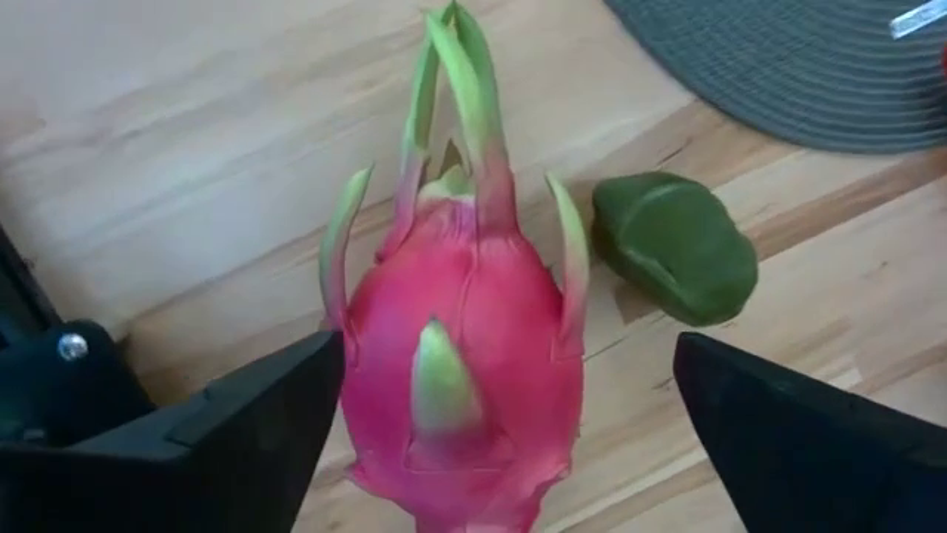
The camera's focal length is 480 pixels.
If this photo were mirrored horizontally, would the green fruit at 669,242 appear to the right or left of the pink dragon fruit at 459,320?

Left.

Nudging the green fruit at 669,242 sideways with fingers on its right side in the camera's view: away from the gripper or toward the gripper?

Toward the gripper.

